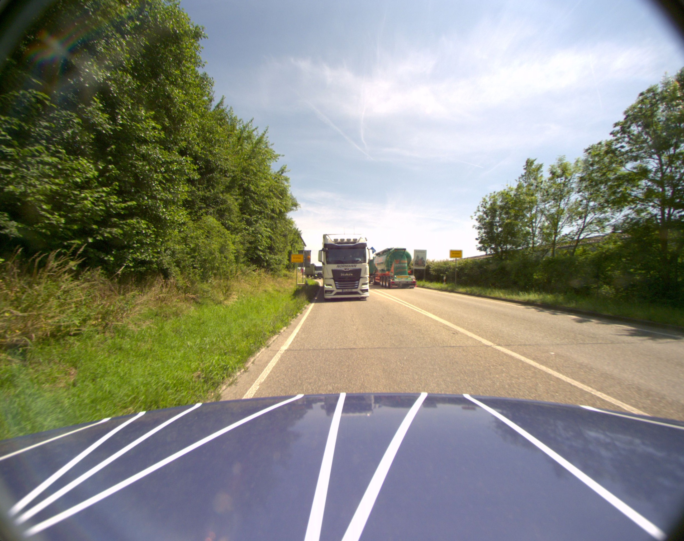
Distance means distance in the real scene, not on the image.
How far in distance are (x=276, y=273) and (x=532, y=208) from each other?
1988 cm

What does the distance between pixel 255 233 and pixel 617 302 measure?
18.6 meters

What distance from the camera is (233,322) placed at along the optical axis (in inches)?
297

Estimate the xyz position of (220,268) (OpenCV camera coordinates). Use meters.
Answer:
(-4.94, -0.18, 9.63)

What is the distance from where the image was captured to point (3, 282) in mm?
3919

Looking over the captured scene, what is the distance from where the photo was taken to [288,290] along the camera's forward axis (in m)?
20.7

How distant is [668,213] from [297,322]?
15059 mm

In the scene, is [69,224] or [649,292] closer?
[69,224]

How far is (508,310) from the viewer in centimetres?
993

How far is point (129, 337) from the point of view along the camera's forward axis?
187 inches

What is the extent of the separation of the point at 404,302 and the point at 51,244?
41.2 ft

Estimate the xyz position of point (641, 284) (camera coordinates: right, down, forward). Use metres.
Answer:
(11.98, 0.46, 9.65)

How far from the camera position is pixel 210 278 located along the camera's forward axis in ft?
29.4

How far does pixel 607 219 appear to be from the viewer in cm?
1213

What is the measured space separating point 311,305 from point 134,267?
7505 millimetres

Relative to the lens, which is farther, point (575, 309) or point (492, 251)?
point (492, 251)

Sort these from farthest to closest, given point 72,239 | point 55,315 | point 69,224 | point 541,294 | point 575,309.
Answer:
1. point 541,294
2. point 575,309
3. point 72,239
4. point 69,224
5. point 55,315

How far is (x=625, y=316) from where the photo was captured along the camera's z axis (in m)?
7.15

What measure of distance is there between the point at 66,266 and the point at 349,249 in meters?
11.0

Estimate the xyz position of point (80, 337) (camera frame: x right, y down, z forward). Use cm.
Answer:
(-465, 114, 424)

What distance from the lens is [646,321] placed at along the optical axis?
646 centimetres

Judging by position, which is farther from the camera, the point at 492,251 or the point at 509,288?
the point at 492,251

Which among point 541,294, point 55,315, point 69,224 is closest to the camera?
point 55,315
